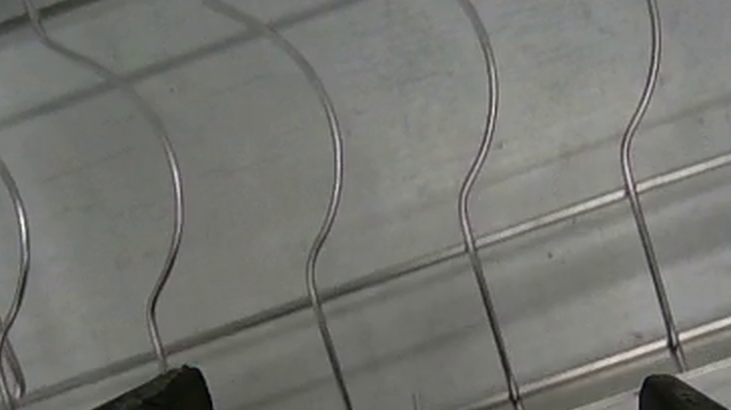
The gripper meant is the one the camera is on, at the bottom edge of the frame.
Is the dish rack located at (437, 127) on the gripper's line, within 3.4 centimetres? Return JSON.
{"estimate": true}
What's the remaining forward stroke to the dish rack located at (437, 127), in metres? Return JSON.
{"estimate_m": 0.10}
